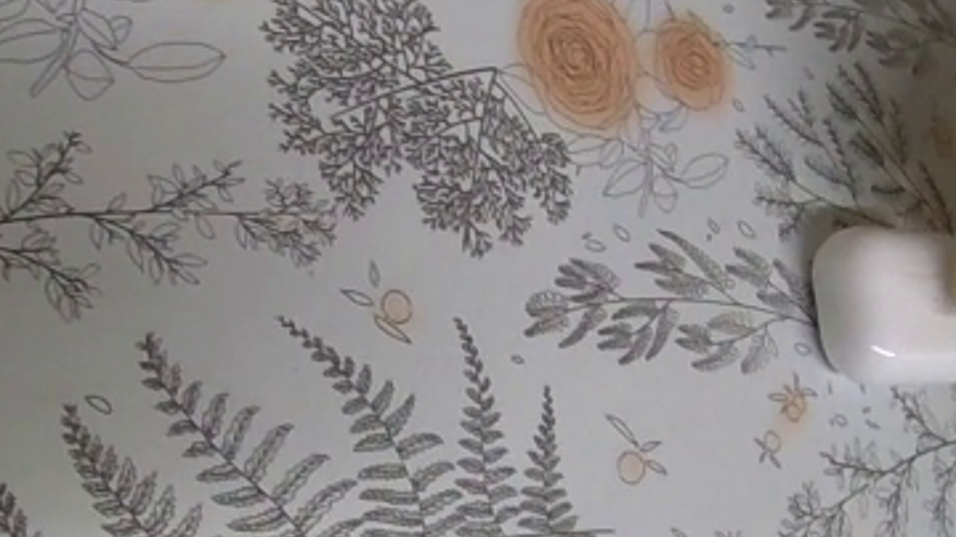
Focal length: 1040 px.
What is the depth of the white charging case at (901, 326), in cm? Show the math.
Actual size ≈ 4.2 cm
Endpoints: (901, 232), (901, 384)
Size in pixels = 384 - 232 = 152 px
Distance = focal length · actual size / size in pixels = 1040 · 4.2 / 152 = 28.7 cm
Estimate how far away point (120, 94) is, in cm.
20.0
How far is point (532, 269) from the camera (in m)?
0.243
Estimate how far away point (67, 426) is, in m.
0.183
